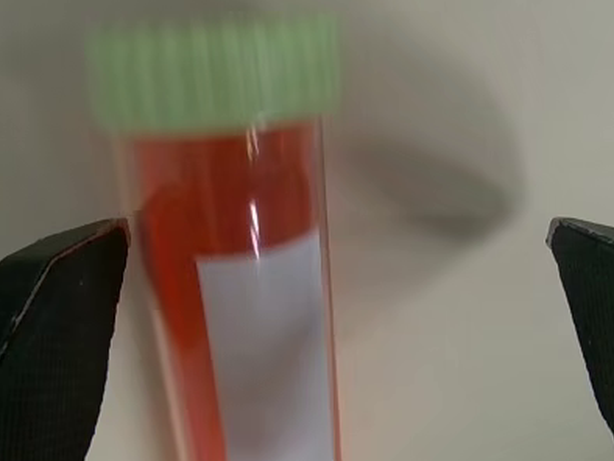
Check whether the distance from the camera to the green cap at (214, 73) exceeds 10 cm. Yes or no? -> No.
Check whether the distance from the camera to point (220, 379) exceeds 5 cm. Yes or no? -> Yes.
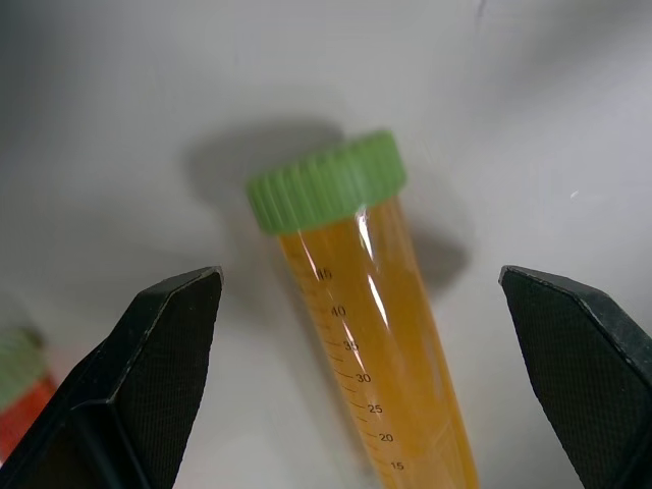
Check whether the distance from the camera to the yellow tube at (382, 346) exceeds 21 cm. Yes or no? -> No.
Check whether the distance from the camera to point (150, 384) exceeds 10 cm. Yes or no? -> No.
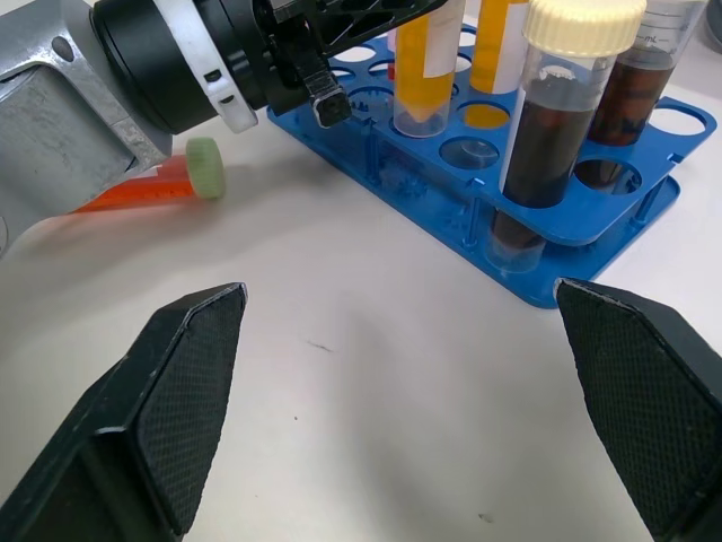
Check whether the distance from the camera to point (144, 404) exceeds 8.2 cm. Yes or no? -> No.
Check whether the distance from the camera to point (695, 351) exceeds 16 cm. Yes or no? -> No.
